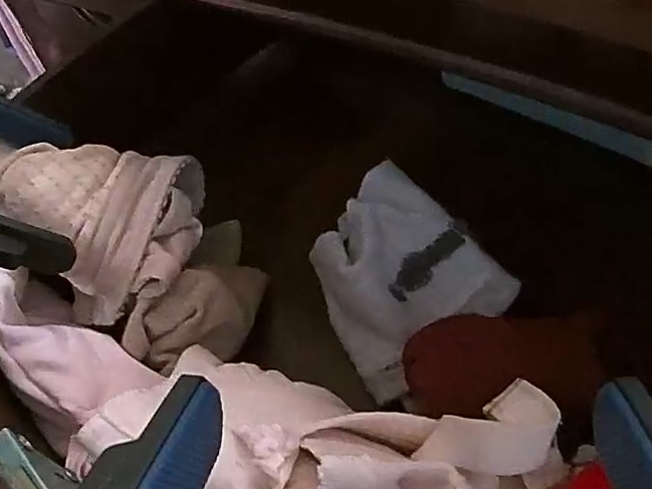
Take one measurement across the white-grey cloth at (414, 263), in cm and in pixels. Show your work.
True size ≈ 6.2 cm
Edge pixels: (340, 340), (454, 223)
Size in the image = √((454 - 340)² + (340 - 223)²) = 163 px
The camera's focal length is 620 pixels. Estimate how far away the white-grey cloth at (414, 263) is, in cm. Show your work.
Depth = focal length × true size / size in the image = 620 × 6.2 / 163 = 23.6 cm
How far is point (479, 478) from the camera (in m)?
0.165
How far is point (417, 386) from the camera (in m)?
0.193
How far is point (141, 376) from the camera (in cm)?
21.8
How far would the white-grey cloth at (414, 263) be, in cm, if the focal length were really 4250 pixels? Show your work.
Depth = focal length × true size / size in the image = 4250 × 6.2 / 163 = 161.7 cm
